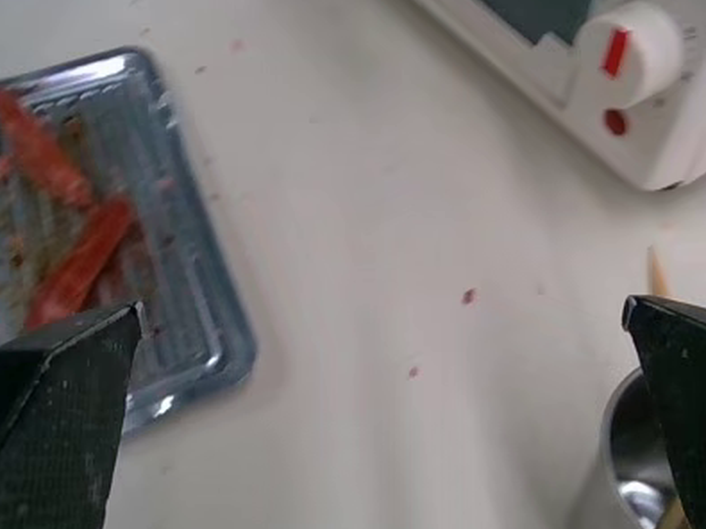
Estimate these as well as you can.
Work out whether point 603,184 or point 93,351 is the more distant one. point 603,184
Estimate depth: point 308,245. Use centimeters. 33.4 cm
Give the depth of point 438,226 relative to the camera. Use centimeters. 33.9 cm
For point 513,361 and point 90,75, whose distance to the camera is larger? point 90,75
What's the camera's distance to point 47,374? Use centimeters. 7.3 cm
